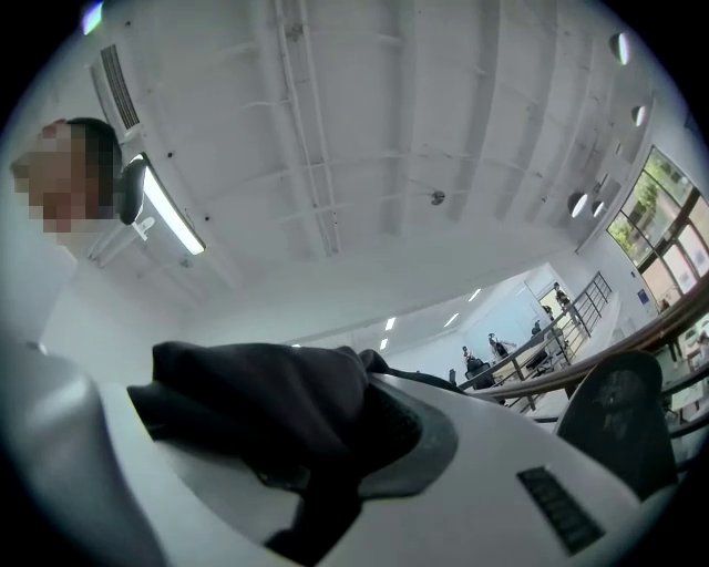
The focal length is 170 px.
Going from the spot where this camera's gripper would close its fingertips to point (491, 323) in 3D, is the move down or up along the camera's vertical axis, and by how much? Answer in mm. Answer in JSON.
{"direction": "down", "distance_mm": 1120}

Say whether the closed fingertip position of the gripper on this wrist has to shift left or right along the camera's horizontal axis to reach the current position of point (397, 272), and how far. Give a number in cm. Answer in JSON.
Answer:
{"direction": "right", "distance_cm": 65.2}

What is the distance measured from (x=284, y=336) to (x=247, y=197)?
1.81 meters

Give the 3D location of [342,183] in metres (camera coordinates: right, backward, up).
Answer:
(-0.157, -2.012, 1.389)

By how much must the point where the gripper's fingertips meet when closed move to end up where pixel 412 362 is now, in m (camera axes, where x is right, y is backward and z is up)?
(2.030, -5.264, -2.578)

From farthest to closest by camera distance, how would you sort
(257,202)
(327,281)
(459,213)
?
(459,213)
(327,281)
(257,202)

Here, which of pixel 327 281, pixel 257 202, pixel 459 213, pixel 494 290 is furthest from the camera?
pixel 494 290

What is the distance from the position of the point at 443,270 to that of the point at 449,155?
1.82 m

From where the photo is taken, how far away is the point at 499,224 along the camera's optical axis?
3.12 m

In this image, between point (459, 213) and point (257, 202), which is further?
point (459, 213)

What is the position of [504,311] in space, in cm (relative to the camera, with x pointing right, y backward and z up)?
(445.9, -396.0, -72.5)

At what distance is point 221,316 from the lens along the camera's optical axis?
2218 mm

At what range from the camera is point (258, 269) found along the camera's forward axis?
2.58m

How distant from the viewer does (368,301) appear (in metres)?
2.26

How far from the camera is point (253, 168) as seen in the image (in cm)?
151.8

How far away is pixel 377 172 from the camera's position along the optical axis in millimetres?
2004

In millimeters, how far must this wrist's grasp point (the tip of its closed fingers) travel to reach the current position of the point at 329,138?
2274

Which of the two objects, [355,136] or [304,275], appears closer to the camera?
[355,136]

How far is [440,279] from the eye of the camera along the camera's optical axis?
7.914 ft

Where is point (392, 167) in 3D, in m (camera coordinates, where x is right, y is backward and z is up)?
(0.527, -1.994, 1.658)

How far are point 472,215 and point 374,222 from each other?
7.559 ft

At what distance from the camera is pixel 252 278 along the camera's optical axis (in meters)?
2.55

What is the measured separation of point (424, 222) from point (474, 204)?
1.23 m

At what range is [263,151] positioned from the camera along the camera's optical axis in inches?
55.51

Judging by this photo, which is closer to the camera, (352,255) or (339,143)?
(339,143)

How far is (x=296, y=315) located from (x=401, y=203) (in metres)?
2.27

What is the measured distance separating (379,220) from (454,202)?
62.32 inches
